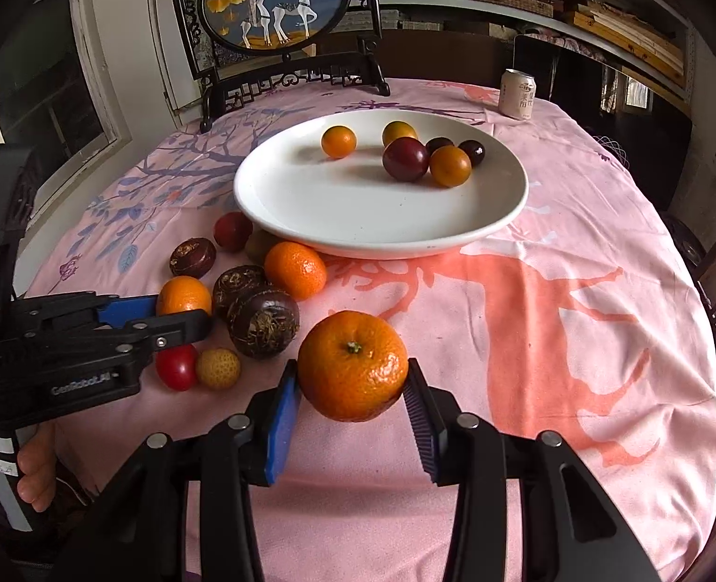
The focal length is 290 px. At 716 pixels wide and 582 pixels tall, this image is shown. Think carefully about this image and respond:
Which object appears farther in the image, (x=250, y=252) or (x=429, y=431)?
(x=250, y=252)

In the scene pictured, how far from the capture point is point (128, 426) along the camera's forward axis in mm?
122

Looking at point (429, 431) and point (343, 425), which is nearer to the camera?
point (429, 431)

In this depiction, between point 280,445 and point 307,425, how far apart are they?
61 millimetres

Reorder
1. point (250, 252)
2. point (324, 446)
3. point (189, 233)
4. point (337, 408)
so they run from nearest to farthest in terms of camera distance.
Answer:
point (337, 408)
point (324, 446)
point (250, 252)
point (189, 233)

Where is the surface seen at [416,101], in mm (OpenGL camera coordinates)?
(106, 342, -434)

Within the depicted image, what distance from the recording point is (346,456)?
0.119 metres

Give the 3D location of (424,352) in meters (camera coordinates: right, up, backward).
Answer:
(0.036, -0.033, -0.151)

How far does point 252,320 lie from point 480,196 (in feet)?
0.664

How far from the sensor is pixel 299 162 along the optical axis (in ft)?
0.912

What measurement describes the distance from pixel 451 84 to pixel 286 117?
42.5cm

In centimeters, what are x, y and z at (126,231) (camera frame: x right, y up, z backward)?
(-27.9, 7.3, -26.2)

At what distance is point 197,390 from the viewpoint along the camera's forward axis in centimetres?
14.1

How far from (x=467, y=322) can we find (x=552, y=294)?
69 millimetres

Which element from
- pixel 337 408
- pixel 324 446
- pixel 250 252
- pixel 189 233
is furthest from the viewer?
pixel 189 233

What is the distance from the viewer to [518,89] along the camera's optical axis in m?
0.344

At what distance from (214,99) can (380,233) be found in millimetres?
556

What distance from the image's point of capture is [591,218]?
0.676 feet

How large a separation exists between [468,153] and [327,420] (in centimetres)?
25.4

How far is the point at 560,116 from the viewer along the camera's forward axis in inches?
16.28

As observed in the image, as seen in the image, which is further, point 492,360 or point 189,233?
point 189,233

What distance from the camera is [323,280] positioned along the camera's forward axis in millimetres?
169

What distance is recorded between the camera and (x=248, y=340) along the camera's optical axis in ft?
0.441
